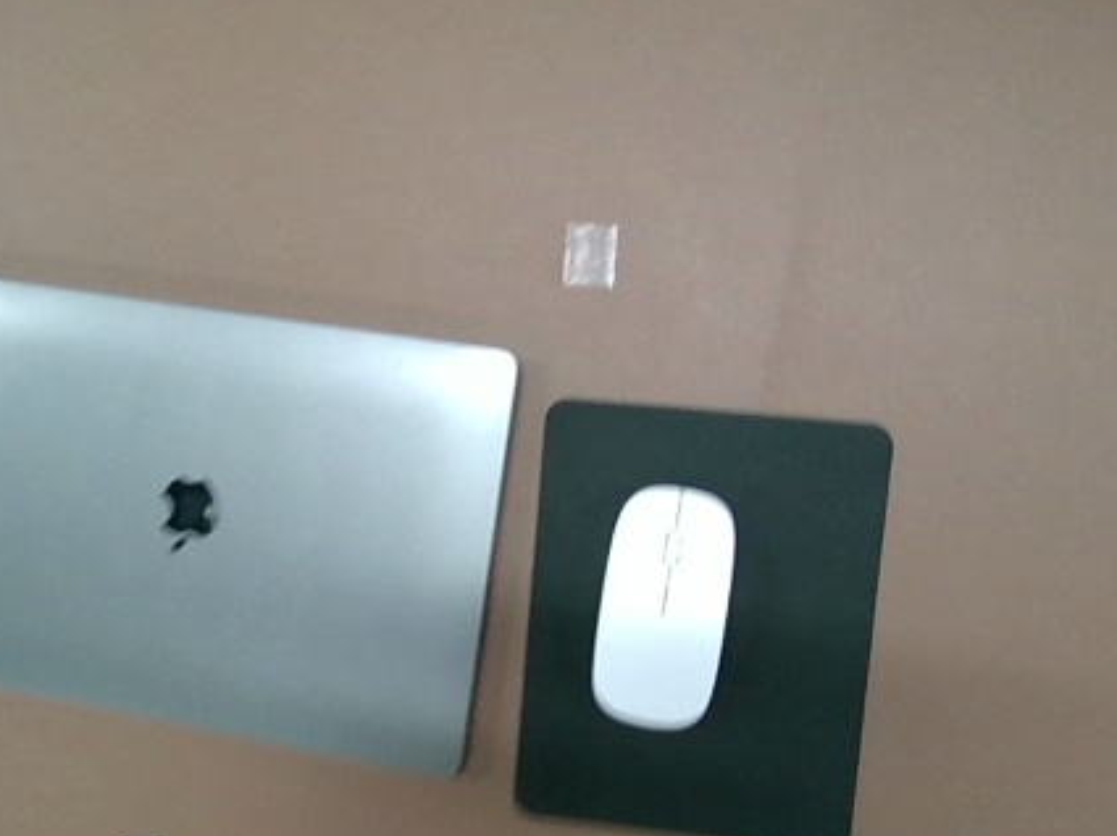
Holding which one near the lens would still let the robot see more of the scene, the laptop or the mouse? the mouse
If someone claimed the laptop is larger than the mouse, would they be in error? no
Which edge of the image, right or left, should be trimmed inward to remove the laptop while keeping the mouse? left
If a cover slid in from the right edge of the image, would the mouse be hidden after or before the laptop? before
